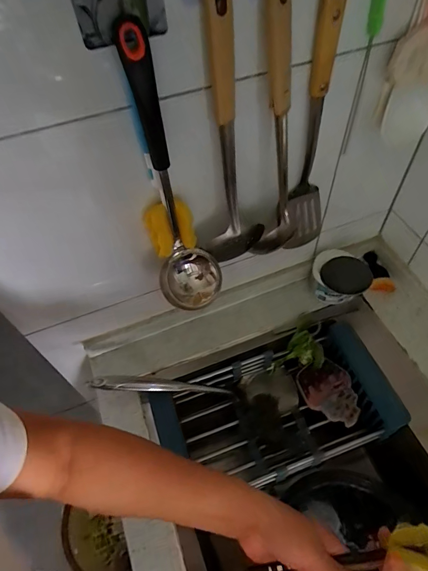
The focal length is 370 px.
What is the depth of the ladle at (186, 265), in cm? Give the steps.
Opposite edges: (137, 16), (192, 311)
Physical size ~ 33.2 cm
Size in the image = sqrt((192 - 137)**2 + (311 - 16)**2) = 300 px
Distance from the camera = focal length * physical size / size in the image = 370 * 33.2 / 300 = 40.9 cm
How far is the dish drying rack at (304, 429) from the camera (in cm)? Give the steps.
Opposite edges: (162, 446), (371, 355)
Physical size ~ 39.2 cm
Size in the image = sqrt((371 - 162)**2 + (446 - 355)**2) = 228 px
Distance from the camera = focal length * physical size / size in the image = 370 * 39.2 / 228 = 63.6 cm
